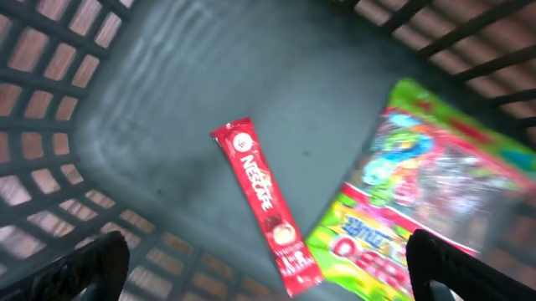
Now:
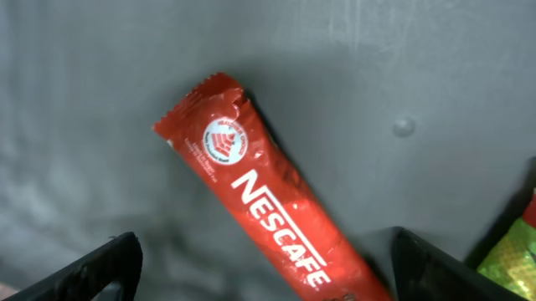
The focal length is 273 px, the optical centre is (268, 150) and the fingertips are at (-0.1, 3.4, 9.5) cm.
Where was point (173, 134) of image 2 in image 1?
[222, 135]
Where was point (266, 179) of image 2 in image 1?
[255, 160]
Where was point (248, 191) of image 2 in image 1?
[247, 163]
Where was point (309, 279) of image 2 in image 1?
[263, 206]
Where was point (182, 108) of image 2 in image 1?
[227, 128]
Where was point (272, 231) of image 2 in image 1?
[252, 182]
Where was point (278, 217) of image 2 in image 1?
[256, 176]
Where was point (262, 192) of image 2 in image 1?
[252, 164]
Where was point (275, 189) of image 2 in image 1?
[257, 165]
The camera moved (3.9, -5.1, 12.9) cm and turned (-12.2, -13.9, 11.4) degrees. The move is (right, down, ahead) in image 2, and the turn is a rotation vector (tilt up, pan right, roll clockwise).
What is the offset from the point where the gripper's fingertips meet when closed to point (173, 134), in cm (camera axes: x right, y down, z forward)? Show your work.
In image 1: (222, 135)
Lens distortion: small
With the camera's turn undone = (222, 135) rotated by (12.2, 13.9, -11.4) degrees = (280, 79)
Shift in x = 280 - 173 = 107 px
Pixels from centre = 280 - 268 = 12 px
Depth = (focal length * move right - pixels from centre * move ahead) / shift = (273 * 3.9 - 12 * 12.9) / 107 = (1064.7 - 154.8) / 107 = 909.9 / 107 = 8.5 cm
Right of the camera = (x - centre x) * depth / focal length = (173 - 268) * 8.5 / 273 = -3.0 cm
Down from the camera = (y - centre y) * depth / focal length = (134 - 150) * 8.5 / 273 = -0.5 cm
From the fingertips = (right, down, depth) - fingertips = (-3.0, -0.5, 8.5) - (-0.1, 3.4, 9.5) = (-2.9, -3.9, -1.0) cm
Between the fingers? no
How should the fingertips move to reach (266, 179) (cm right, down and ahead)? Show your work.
In image 1: (255, 160)
Lens distortion: small
With the camera's turn undone = (255, 160) rotated by (12.2, 13.9, -11.4) degrees = (318, 97)
Shift in y = 97 - 179 = -82 px
Pixels from centre = 97 - 150 = -53 px
Depth = (focal length * move down - pixels from centre * move ahead) / shift = (273 * (-5.1) - (-53) * 12.9) / (-82) = (-1392.3 - (-683.7)) / (-82) = -708.6 / (-82) = 8.6 cm
Right of the camera = (x - centre x) * depth / focal length = (266 - 268) * 8.6 / 273 = -0.1 cm
Down from the camera = (y - centre y) * depth / focal length = (179 - 150) * 8.6 / 273 = 0.9 cm
From the fingertips = (right, down, depth) - fingertips = (-0.1, 0.9, 8.6) - (-0.1, 3.4, 9.5) = (0.0, -2.5, -0.9) cm
Between the fingers? no
